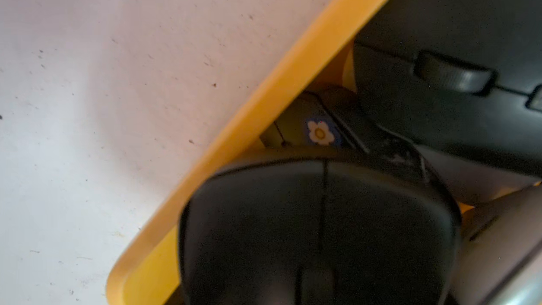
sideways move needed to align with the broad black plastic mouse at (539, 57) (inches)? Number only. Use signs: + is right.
1.9
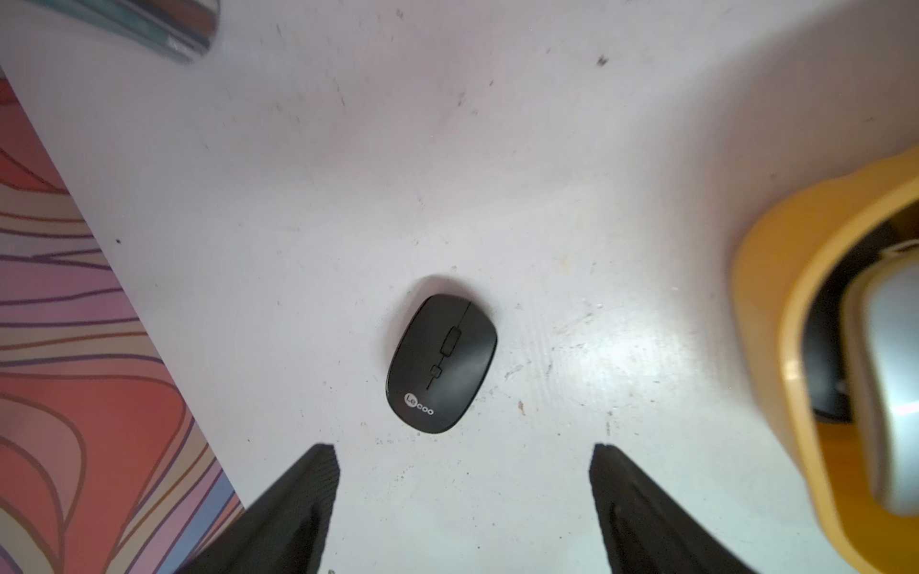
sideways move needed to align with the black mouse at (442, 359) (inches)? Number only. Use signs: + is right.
-0.4
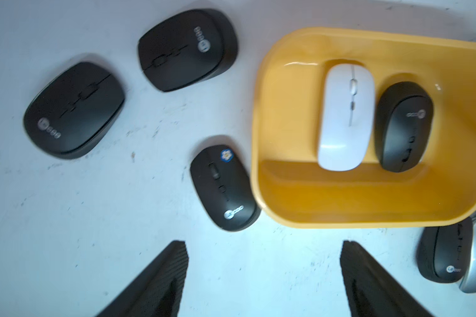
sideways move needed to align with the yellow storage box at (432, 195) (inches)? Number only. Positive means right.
7.7
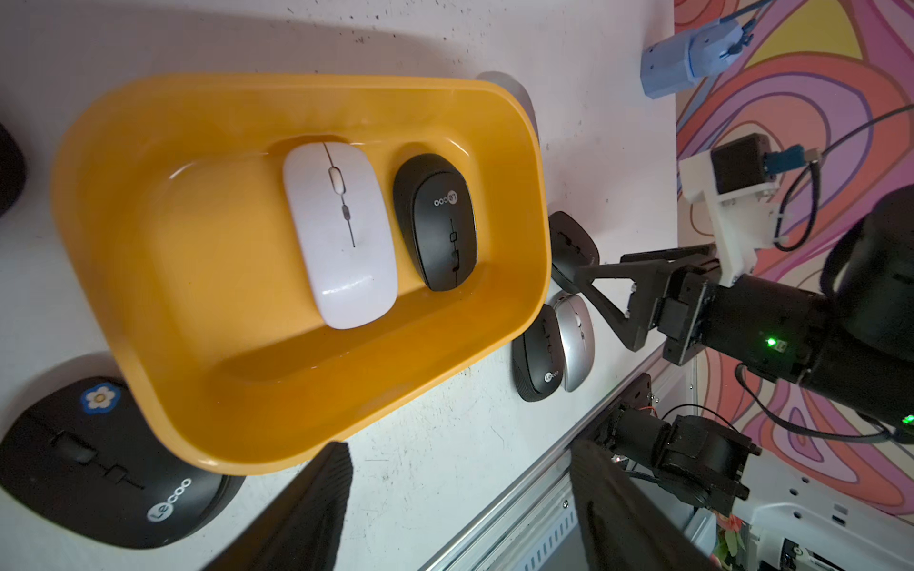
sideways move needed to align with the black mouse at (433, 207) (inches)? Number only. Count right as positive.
-0.7
